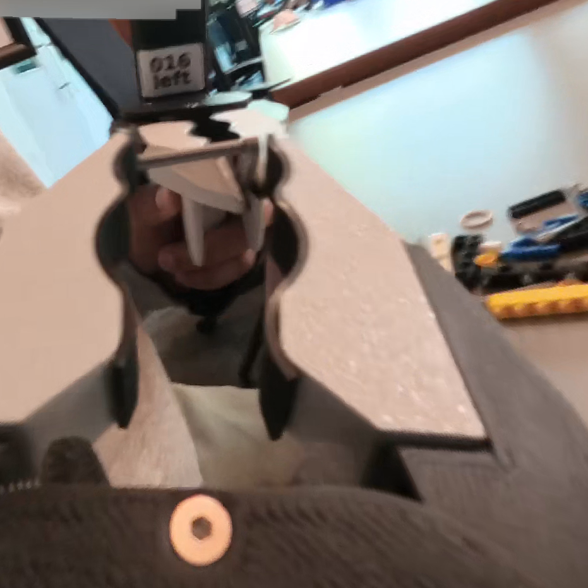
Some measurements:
From the camera's viewpoint, the farther of point (390, 202) and point (376, 228) is point (390, 202).
The camera sees point (30, 306) at a depth of 76 millimeters.
Between point (206, 187) and point (232, 17), the greater distance from the camera belongs to point (232, 17).
In this image, the depth of point (285, 476) is roughly 219 millimeters.
The distance from the camera to point (377, 412) comes out to 72 millimeters.
The actual distance between point (376, 228) and point (377, 412) is close to 39 millimeters.
